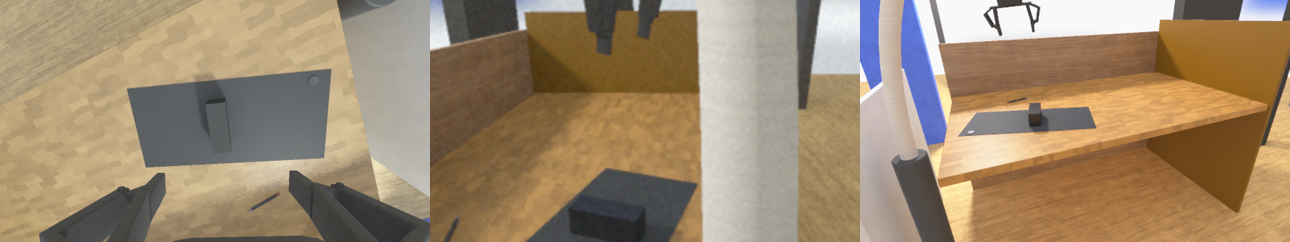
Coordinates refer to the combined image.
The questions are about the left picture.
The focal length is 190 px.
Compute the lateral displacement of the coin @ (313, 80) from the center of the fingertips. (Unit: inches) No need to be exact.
Right by 9 inches.
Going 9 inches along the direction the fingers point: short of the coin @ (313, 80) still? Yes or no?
Yes.
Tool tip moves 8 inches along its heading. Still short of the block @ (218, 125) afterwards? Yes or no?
Yes.
